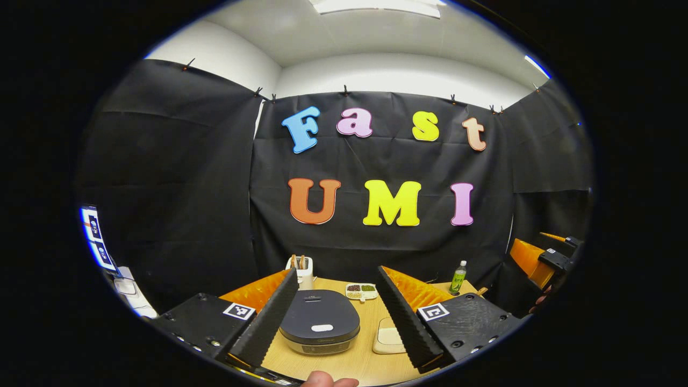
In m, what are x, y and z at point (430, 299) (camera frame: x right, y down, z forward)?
(0.054, 0.072, 0.075)

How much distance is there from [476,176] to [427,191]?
13.92 inches

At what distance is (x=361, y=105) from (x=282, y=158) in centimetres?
64.3

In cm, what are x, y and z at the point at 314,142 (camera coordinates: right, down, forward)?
(-17.2, -36.4, 100.1)

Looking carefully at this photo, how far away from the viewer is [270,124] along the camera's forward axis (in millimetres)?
1037

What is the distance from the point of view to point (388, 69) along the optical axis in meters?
1.092

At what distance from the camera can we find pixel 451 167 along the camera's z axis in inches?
34.09

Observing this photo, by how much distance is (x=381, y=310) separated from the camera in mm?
516

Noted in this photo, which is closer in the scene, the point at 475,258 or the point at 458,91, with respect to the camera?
the point at 475,258

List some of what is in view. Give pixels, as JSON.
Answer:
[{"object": "closed rice cooker", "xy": [321, 324]}, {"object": "chopstick holder", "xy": [301, 267]}]

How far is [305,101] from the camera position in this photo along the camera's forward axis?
1.016 meters

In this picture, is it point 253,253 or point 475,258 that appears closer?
point 475,258

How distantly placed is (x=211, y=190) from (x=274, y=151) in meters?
0.495

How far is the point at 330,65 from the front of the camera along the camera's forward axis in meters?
1.203

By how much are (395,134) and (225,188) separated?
3.479 ft

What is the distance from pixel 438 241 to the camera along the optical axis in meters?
0.841

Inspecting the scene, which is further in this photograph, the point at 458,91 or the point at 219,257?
the point at 458,91

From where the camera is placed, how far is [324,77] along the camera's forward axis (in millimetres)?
1195
